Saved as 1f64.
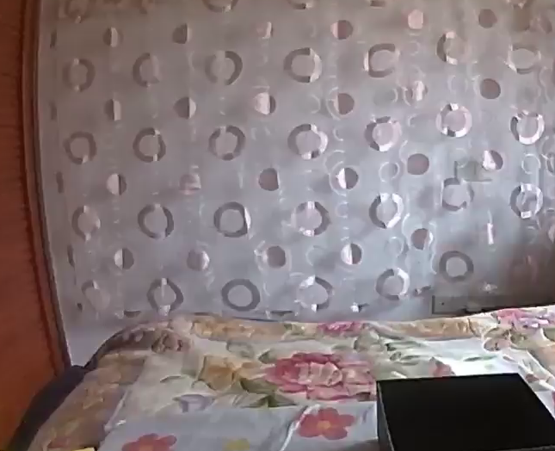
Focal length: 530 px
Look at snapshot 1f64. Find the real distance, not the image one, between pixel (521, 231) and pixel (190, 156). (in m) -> It comes to 1.4 m.
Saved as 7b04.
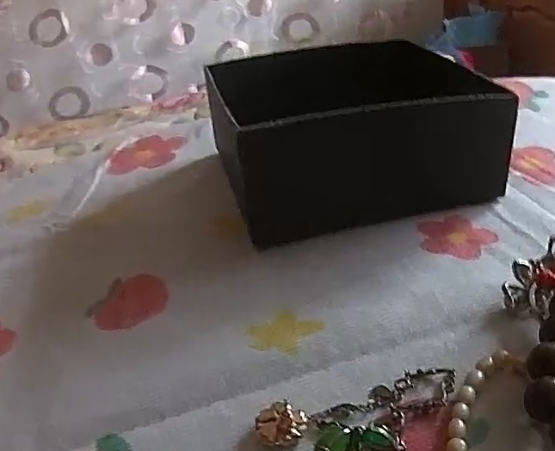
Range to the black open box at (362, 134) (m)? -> It's 0.2 m away.
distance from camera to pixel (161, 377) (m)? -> I'd say 0.2 m.
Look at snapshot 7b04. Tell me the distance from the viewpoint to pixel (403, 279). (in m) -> Maybe 0.2 m.
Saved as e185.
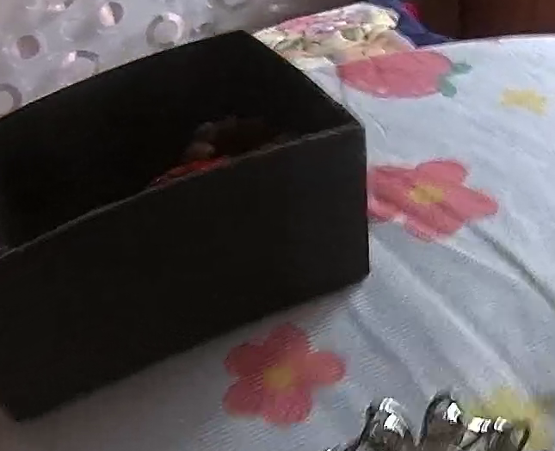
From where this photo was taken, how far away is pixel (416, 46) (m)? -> I'd estimate 1.1 m.
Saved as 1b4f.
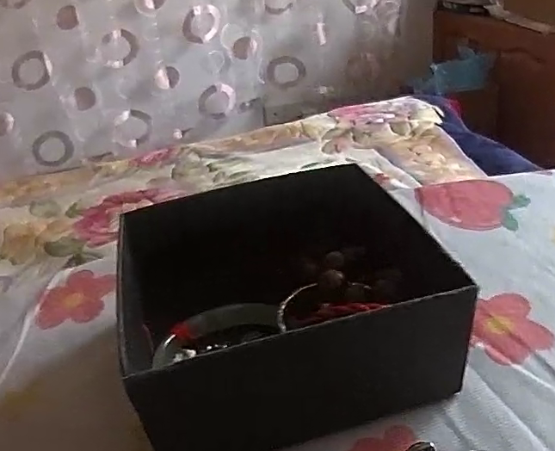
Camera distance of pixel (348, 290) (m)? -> Approximately 0.2 m.
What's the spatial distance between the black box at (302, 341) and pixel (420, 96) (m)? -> About 1.4 m, straight-line.
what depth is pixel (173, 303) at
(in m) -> Roughly 0.3 m.
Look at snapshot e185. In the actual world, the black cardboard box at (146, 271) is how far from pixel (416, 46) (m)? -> 1.1 m or so.
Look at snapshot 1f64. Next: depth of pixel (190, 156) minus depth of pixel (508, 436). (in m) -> by 1.8 m
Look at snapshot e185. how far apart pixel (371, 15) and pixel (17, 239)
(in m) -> About 1.2 m, straight-line.
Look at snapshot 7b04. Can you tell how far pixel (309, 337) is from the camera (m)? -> It's 0.2 m away.
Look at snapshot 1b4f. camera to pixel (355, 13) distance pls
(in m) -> Around 2.0 m.
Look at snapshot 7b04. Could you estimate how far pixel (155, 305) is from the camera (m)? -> Roughly 0.2 m from the viewpoint.
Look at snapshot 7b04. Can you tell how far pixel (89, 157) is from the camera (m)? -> 0.4 m.
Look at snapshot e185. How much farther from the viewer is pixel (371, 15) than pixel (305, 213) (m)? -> Something like 1.1 m.
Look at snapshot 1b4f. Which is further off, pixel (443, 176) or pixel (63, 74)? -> Pixel (63, 74) is deeper.
